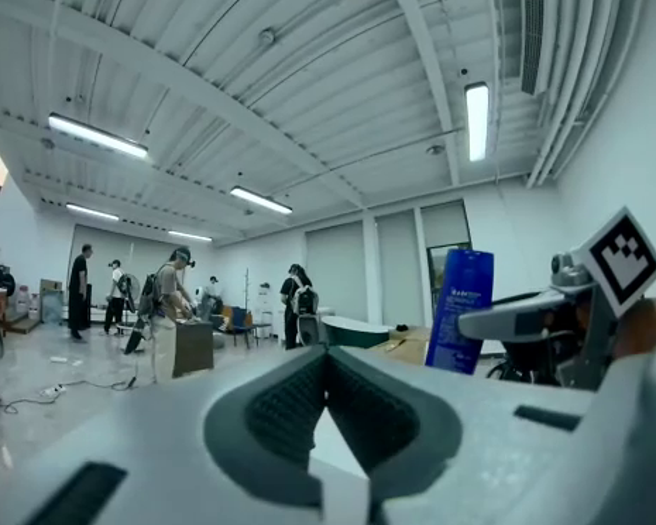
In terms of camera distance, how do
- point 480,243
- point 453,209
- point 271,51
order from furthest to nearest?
point 453,209 > point 480,243 > point 271,51

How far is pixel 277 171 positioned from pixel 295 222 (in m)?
1.913

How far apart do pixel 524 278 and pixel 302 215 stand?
14.400 ft

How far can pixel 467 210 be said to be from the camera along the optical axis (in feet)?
10.217

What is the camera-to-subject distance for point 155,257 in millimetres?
4773

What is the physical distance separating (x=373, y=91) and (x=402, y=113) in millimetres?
469

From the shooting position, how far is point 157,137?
1929 mm

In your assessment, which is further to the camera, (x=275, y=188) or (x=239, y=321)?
(x=239, y=321)

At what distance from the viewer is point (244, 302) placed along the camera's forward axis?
5.582 metres

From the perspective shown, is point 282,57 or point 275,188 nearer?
point 282,57

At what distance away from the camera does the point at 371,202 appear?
3.869 m

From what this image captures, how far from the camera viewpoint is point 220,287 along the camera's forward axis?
6.079 m

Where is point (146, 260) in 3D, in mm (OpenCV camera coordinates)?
(-4718, 40, 4556)

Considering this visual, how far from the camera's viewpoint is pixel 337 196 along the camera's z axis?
396.8 centimetres

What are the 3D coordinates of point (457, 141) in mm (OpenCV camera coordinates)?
(1697, -1537, 2246)

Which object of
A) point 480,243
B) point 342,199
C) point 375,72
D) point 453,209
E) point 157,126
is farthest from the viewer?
point 342,199

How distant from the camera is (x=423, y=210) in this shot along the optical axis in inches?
144.58

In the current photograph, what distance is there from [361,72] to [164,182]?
10.451ft

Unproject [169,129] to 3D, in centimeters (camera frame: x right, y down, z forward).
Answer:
(-185.3, -151.2, 185.1)

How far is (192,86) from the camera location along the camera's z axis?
1.277m

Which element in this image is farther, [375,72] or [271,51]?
[375,72]

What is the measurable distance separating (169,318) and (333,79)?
284.0 cm

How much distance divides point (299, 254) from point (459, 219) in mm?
3340
